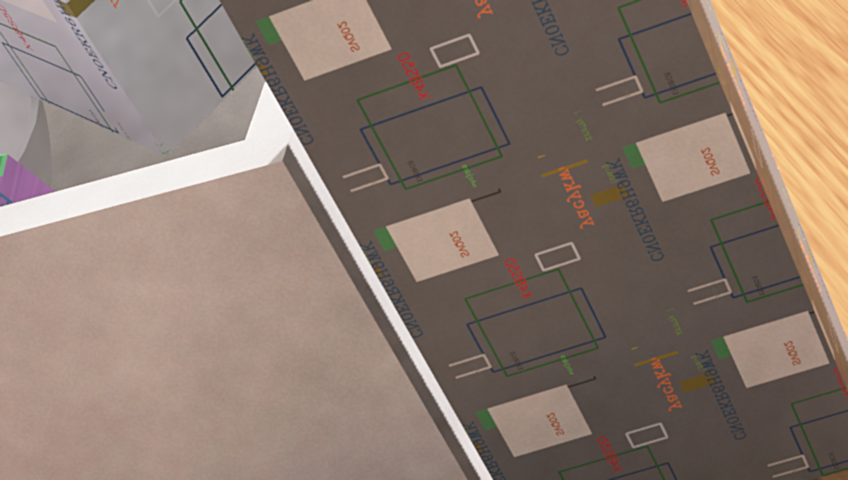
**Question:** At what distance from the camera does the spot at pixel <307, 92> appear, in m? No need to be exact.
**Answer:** 0.42 m, roughly.

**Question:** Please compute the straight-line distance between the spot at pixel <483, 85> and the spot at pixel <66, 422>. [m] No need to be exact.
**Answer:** That's roughly 0.16 m.

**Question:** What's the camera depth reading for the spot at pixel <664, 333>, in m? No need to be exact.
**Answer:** Around 0.45 m.

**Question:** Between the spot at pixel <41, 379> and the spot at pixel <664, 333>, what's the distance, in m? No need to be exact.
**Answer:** Estimated: 0.16 m.

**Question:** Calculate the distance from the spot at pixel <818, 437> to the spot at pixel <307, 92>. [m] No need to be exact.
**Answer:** approx 0.15 m

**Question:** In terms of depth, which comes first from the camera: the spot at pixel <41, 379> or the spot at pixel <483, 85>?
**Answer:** The closer one is the spot at pixel <483, 85>.

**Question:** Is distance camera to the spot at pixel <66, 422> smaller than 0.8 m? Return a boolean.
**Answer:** true

